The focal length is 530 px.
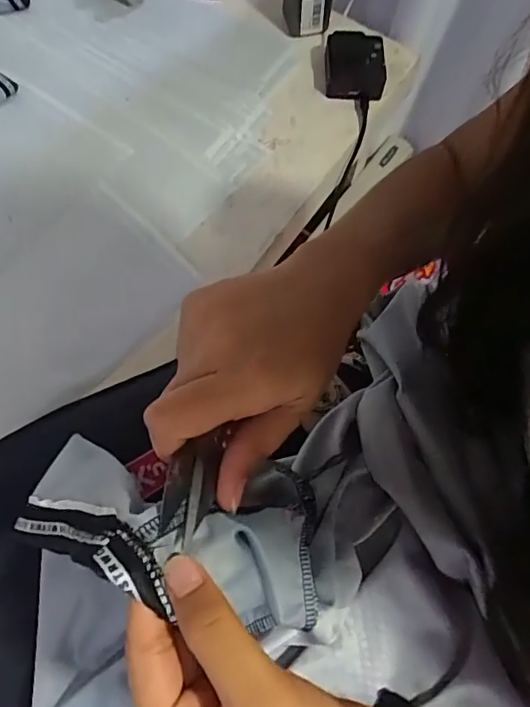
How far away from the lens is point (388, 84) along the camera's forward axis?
0.649 m

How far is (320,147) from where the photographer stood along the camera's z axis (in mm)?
645

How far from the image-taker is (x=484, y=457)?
0.329 metres

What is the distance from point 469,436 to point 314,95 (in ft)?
1.668

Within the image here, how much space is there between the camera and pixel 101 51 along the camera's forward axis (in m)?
0.670

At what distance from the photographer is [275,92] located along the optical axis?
25.96 inches

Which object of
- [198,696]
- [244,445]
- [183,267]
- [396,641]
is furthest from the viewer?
[183,267]

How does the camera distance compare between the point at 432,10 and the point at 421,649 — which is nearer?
the point at 421,649

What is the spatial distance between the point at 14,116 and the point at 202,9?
29.9cm

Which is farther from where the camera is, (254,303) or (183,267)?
(183,267)

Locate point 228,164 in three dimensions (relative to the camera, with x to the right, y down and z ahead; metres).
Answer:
(-0.043, -0.222, 0.622)

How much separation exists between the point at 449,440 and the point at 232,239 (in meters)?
0.351

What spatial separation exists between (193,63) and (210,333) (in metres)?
0.623

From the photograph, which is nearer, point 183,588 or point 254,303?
point 183,588

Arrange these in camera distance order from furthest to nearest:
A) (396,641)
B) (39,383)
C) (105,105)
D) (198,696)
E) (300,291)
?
(105,105)
(39,383)
(396,641)
(300,291)
(198,696)

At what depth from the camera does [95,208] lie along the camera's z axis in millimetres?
581

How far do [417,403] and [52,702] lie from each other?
0.280 metres

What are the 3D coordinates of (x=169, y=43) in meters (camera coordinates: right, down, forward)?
(-0.126, -0.410, 0.702)

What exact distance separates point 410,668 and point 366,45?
2.177ft

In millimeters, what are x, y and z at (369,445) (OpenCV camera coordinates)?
(67, 59, 340)

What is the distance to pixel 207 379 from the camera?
0.708ft

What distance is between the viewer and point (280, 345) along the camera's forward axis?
0.223 metres

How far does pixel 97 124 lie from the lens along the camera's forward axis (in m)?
0.621
